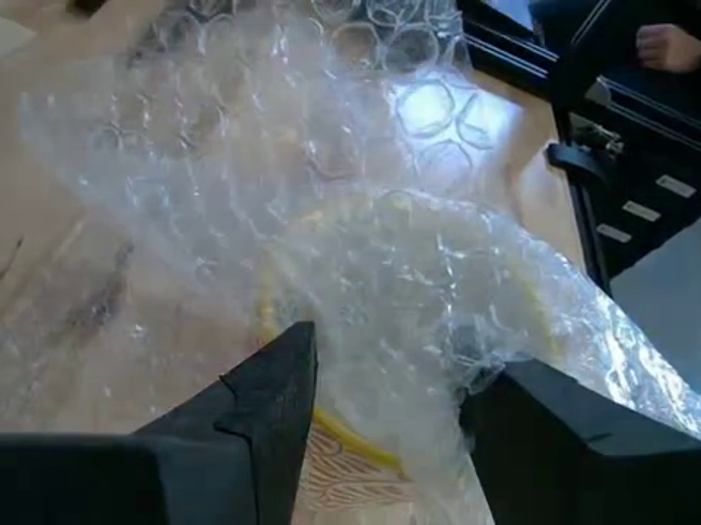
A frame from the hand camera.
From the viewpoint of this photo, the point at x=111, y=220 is 20.7 centimetres away.
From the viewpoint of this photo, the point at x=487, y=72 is 44.0 centimetres away.
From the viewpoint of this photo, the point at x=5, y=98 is 22.1 centimetres away.
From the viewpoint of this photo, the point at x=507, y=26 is 48.0 centimetres away.
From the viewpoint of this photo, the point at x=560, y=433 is 6.2 centimetres away.
